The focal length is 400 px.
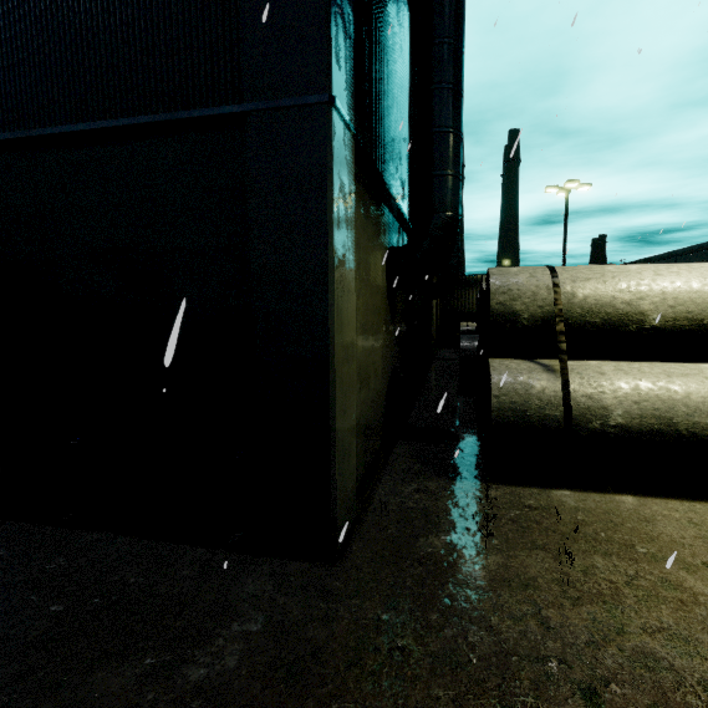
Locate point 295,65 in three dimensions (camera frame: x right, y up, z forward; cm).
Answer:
(-60, 300, 413)

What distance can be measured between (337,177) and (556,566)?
16.5 ft

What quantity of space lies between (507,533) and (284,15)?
652 cm

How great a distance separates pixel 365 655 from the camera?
342 centimetres

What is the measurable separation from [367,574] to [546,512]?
9.51 feet

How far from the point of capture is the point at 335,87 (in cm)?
421

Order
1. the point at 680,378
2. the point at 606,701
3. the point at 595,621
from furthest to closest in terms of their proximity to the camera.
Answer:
the point at 680,378, the point at 595,621, the point at 606,701

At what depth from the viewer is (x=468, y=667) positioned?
3.26 meters

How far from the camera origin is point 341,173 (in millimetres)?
4506

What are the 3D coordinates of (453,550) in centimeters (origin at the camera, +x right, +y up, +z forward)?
(122, -238, 481)

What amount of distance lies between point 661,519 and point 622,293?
3.67 m

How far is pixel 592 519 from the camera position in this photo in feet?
17.8

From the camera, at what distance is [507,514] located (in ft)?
18.4

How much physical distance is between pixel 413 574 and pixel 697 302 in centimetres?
639

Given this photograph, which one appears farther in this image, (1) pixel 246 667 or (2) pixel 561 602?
(2) pixel 561 602

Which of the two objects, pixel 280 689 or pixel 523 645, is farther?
pixel 523 645

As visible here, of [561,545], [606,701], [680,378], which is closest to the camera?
[606,701]

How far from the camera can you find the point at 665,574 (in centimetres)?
428

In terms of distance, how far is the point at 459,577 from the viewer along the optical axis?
170 inches

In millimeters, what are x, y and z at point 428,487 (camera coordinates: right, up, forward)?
(1245, -2182, 6516)

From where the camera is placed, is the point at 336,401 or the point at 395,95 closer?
the point at 336,401

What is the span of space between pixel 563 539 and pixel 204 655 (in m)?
4.21

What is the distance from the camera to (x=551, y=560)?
4.57 meters
